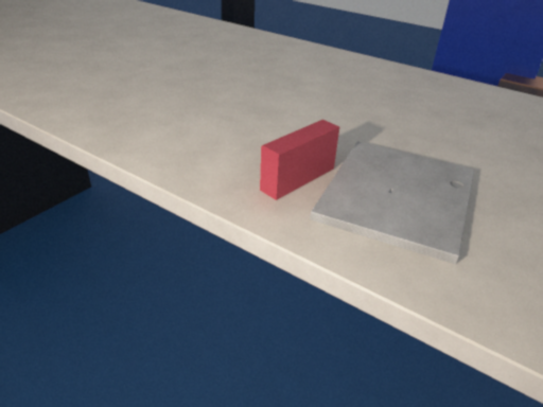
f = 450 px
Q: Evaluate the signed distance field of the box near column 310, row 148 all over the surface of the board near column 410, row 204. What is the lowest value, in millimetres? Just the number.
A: 10
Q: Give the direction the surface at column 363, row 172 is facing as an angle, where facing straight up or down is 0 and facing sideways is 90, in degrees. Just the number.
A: 0
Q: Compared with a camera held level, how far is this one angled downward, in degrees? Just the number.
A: 36
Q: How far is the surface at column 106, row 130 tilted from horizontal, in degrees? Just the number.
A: 0
